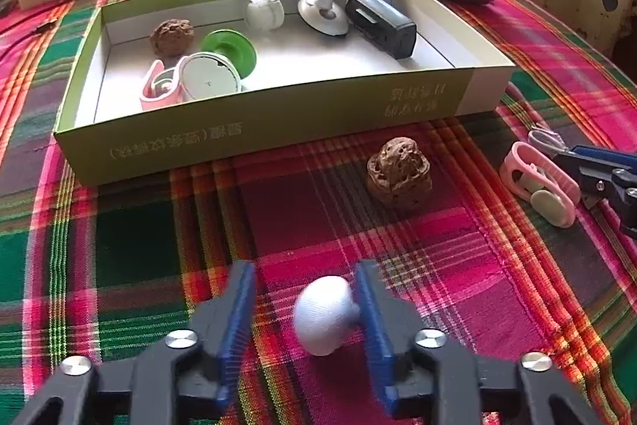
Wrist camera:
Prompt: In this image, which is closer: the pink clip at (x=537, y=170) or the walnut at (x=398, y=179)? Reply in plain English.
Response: For the pink clip at (x=537, y=170) versus the walnut at (x=398, y=179), closer to the camera is the walnut.

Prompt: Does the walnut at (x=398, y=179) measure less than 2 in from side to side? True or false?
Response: true

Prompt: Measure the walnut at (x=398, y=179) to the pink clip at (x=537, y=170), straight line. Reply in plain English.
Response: Measured point to point, the walnut at (x=398, y=179) and the pink clip at (x=537, y=170) are 8.7 cm apart.

